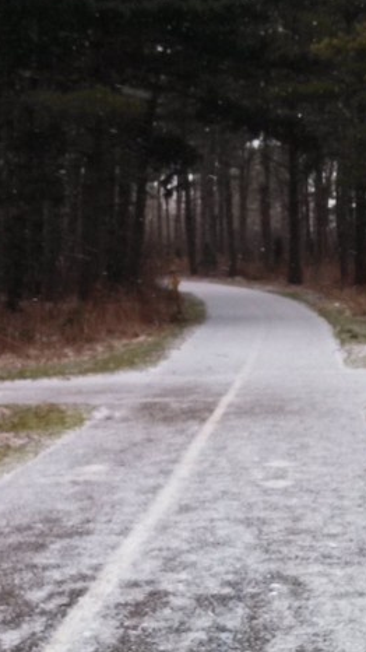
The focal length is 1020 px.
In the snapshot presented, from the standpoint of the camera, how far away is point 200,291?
49.3 m

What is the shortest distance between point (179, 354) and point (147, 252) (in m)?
34.8

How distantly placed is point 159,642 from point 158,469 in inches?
178

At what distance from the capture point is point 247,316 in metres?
32.9

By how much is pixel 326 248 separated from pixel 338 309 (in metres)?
39.6

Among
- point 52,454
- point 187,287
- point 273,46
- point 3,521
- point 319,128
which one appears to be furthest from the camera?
point 187,287

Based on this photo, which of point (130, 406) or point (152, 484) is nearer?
point (152, 484)

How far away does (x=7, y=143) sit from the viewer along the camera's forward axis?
31.8 metres

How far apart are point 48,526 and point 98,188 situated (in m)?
24.6

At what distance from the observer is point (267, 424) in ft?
39.6

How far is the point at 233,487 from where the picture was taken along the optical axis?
8564 mm

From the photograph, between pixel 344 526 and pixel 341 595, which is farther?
pixel 344 526

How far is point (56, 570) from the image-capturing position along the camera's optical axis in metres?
6.28

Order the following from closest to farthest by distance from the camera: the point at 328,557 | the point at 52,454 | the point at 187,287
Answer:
the point at 328,557
the point at 52,454
the point at 187,287

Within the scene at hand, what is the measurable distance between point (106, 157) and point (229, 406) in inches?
848

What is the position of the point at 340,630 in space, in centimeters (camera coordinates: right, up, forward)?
(80, -154, 501)

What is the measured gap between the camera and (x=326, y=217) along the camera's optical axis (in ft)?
223

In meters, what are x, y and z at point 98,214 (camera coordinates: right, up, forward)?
(-2.55, 3.31, 31.93)

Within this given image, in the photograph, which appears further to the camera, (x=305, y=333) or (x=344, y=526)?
(x=305, y=333)

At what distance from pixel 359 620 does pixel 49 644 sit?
160cm

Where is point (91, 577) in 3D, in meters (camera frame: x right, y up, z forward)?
(-0.56, -1.52, 6.08)

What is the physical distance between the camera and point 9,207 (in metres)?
30.4

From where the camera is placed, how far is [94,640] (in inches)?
198
